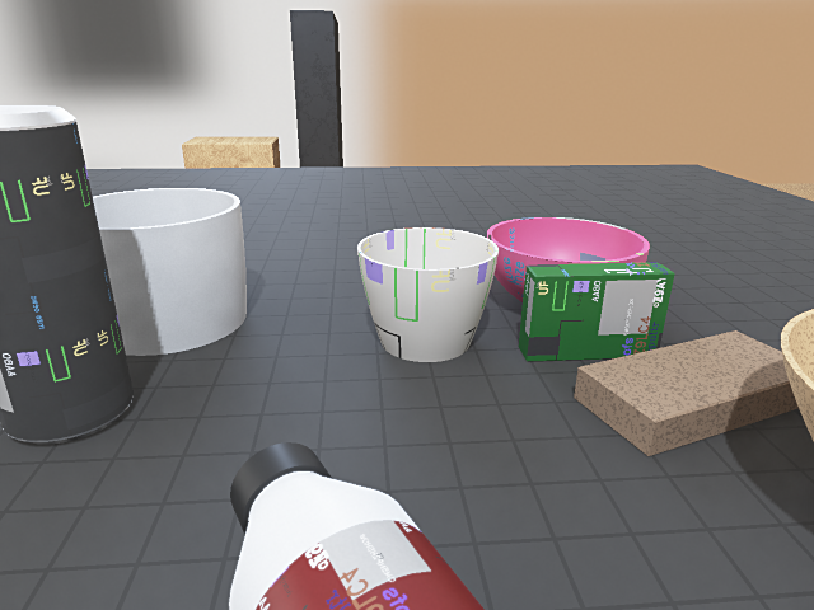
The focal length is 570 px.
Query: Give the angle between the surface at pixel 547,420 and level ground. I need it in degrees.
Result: 0
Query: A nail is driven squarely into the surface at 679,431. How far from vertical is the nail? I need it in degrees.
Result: 90
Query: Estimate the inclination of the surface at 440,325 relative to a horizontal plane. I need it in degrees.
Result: 76
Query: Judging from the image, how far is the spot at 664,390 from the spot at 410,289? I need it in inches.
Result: 5
